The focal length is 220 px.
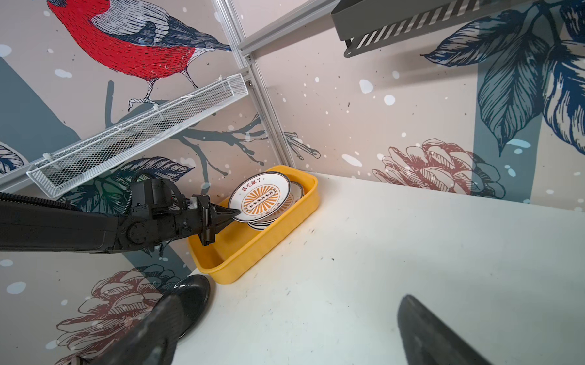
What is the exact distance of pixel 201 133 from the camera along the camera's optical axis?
630mm

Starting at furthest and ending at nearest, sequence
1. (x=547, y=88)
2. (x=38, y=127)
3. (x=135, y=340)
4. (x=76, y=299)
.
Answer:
1. (x=76, y=299)
2. (x=38, y=127)
3. (x=547, y=88)
4. (x=135, y=340)

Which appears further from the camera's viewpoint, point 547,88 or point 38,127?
point 38,127

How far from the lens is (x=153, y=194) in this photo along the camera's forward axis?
438 mm

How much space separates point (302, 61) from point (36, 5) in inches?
20.80

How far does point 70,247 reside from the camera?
0.30 meters

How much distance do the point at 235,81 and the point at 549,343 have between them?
696 millimetres

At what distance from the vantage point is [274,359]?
1.150 ft

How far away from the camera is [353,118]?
0.57 m

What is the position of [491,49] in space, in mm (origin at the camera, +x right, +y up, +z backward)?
(313, 198, -347)

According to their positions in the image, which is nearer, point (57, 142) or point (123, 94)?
point (57, 142)

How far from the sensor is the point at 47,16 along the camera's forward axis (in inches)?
15.97

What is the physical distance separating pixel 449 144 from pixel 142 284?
792 mm

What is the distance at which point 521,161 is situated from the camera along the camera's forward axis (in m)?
0.40

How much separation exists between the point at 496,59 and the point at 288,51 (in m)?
0.43

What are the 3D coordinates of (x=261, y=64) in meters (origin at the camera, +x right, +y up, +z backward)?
(-0.095, 0.341, -0.670)

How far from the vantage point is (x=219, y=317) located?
445 millimetres

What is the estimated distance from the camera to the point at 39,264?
1.439 ft

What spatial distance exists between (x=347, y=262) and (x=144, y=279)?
1.711 feet

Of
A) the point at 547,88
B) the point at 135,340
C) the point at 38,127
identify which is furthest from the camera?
the point at 38,127

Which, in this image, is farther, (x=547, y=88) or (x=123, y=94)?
(x=123, y=94)

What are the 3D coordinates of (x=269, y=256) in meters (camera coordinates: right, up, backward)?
(-0.056, -0.166, -0.526)

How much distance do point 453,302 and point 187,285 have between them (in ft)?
1.74
